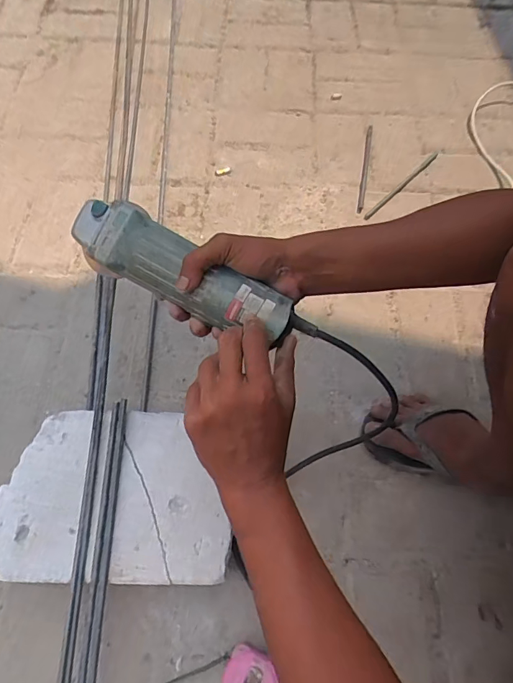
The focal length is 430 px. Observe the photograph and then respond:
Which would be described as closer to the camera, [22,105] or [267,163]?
[267,163]

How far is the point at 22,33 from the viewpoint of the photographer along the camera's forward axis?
1.070 m

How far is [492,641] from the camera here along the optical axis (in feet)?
1.710

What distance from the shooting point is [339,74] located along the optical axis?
3.299 ft

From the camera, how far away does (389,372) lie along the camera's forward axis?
0.670 m

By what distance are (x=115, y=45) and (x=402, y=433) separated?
3.575 ft

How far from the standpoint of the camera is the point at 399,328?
28.04 inches

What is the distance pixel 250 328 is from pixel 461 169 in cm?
76.1

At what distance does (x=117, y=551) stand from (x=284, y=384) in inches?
11.37

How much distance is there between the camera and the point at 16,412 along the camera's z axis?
0.622 metres

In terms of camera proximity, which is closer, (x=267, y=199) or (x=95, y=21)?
(x=267, y=199)

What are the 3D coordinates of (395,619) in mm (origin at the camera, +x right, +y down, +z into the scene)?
(175, 349, 526)

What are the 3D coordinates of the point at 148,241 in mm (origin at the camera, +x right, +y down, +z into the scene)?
(-101, -93, 403)

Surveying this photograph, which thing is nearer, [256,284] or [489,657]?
[256,284]

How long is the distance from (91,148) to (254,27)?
1.931ft

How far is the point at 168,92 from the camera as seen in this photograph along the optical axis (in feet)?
3.178

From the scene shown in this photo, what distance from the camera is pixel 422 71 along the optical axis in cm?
102.2

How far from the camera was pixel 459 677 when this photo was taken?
19.83 inches

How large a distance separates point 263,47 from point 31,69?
54.5 cm

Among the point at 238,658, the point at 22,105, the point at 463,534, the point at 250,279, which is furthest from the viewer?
the point at 22,105

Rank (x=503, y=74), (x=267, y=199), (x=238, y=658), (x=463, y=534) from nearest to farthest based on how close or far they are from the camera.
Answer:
(x=238, y=658) < (x=463, y=534) < (x=267, y=199) < (x=503, y=74)

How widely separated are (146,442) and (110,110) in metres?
0.739

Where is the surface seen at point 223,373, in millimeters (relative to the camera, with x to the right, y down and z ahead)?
(-26, 25, 336)
